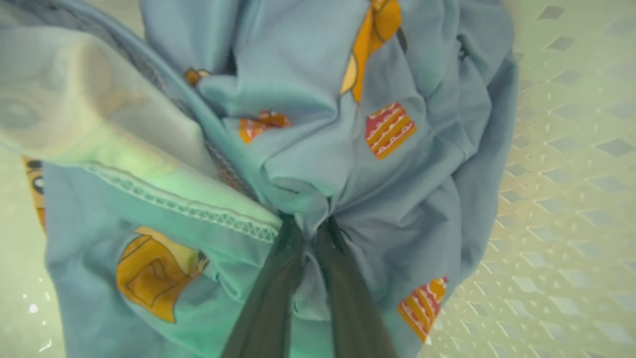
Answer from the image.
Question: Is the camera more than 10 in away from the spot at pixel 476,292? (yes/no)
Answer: No

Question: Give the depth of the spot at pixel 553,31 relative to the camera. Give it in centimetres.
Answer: Relative to the camera, the spot at pixel 553,31 sits at a depth of 12.1 cm.

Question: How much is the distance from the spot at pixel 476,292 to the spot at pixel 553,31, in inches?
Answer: Going straight from the spot at pixel 476,292 to the spot at pixel 553,31 covers 6.9 in.

